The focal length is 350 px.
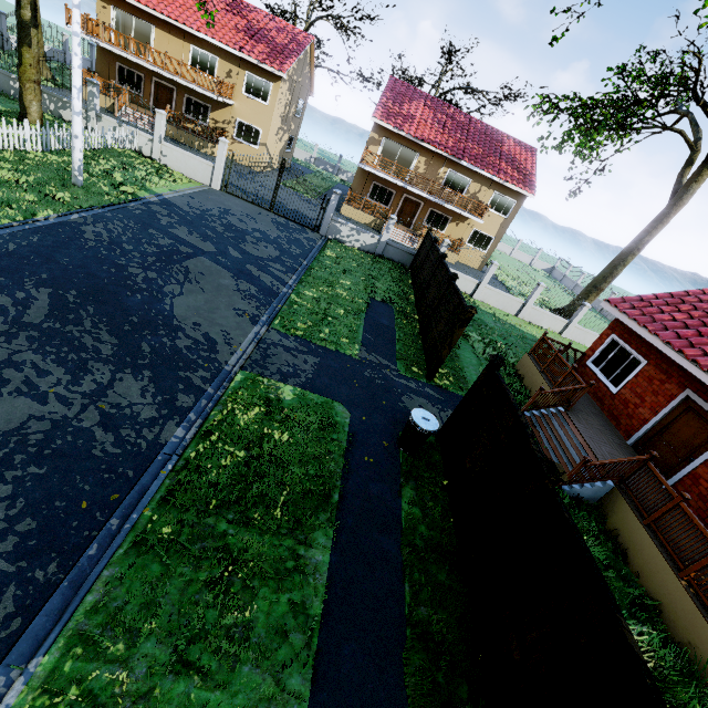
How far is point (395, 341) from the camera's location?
12398 millimetres

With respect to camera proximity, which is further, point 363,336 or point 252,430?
point 363,336

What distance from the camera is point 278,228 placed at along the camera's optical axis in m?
18.1

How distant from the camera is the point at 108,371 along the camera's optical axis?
675cm

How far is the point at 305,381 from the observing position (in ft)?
28.6

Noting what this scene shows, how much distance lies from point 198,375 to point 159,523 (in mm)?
3306

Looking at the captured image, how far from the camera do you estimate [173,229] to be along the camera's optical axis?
13.1m

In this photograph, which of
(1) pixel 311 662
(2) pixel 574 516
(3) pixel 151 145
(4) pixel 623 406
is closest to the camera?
(1) pixel 311 662

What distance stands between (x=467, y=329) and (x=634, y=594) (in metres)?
11.1

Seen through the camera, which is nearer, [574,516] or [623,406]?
[574,516]

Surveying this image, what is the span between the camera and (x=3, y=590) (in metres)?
3.86

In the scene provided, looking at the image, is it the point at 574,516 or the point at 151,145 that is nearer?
the point at 574,516

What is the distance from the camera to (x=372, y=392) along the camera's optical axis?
9344 millimetres

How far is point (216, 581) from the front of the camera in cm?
462

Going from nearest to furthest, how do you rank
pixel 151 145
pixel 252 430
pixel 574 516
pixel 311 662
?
pixel 311 662 → pixel 252 430 → pixel 574 516 → pixel 151 145

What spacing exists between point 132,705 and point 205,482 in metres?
2.60

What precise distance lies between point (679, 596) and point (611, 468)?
3.04 metres

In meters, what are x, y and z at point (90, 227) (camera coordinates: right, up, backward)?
(-8.09, 3.89, -10.86)

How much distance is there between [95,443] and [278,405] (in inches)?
127

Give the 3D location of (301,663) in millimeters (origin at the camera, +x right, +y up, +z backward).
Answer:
(-629, -3702, -4238)

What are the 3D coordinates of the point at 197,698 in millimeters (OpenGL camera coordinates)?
(-1637, -3603, -3701)

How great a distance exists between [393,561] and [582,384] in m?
8.52

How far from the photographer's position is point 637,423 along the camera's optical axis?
10.8m
